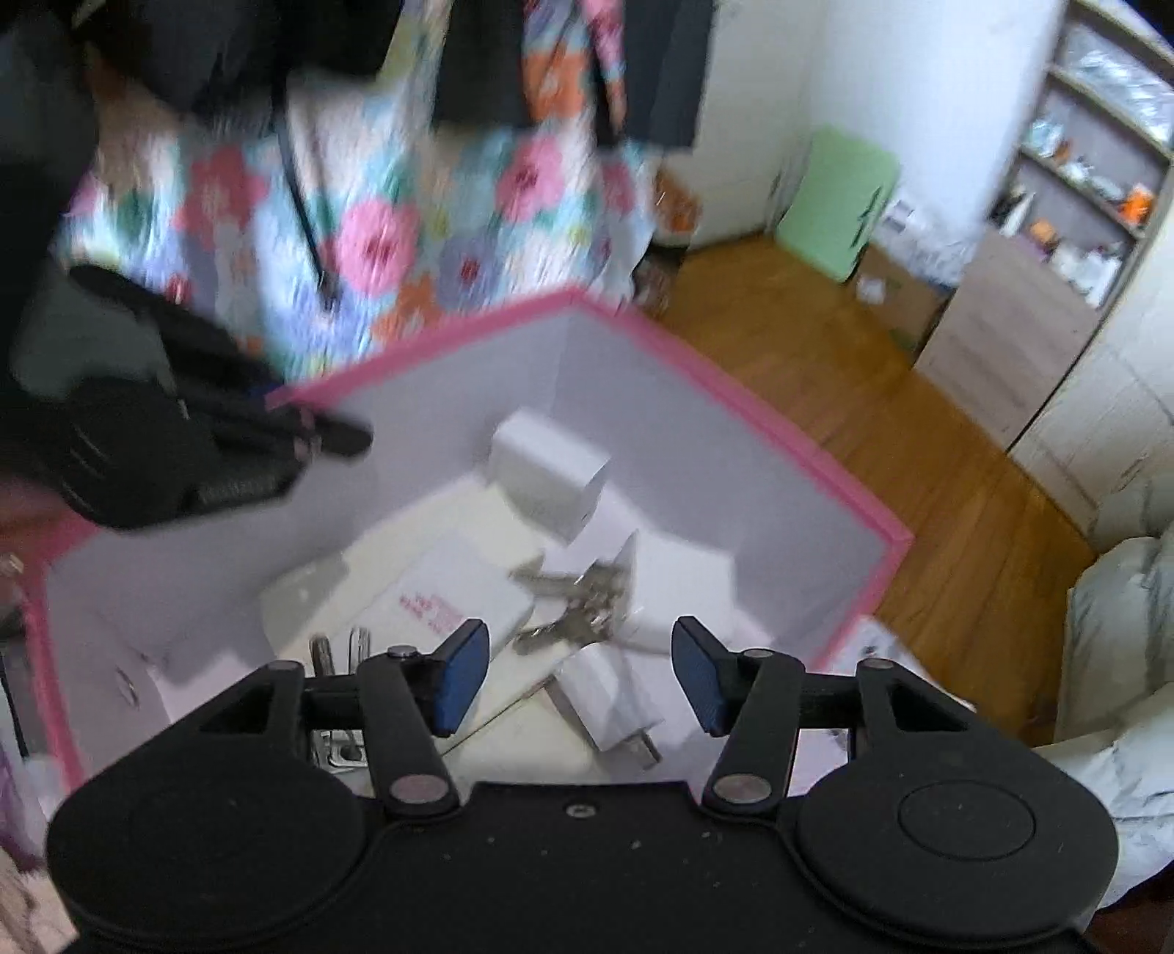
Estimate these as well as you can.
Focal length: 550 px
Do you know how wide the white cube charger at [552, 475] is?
Approx. 6.3 centimeters.
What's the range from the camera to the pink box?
Approx. 18.5 centimeters.
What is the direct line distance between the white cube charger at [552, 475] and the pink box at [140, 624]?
Approx. 21.6 centimeters.
